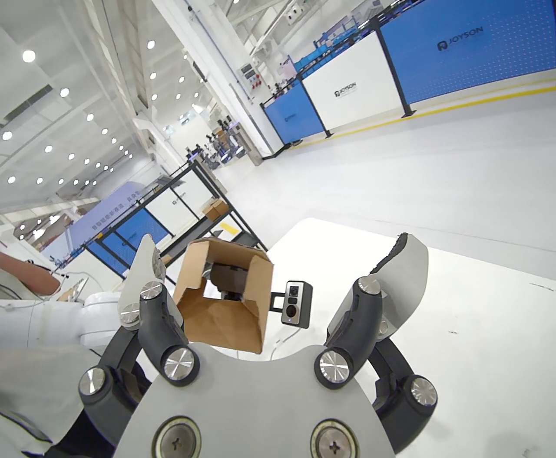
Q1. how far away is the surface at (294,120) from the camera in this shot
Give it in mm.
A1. 3678 millimetres

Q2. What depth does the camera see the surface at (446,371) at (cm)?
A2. 26.5 centimetres

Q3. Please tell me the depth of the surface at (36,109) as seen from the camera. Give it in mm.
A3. 3122 millimetres

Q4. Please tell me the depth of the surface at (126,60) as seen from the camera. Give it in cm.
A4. 375.2 centimetres

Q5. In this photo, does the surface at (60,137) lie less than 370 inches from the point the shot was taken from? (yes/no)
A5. yes

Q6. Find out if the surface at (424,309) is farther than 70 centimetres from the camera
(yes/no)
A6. no

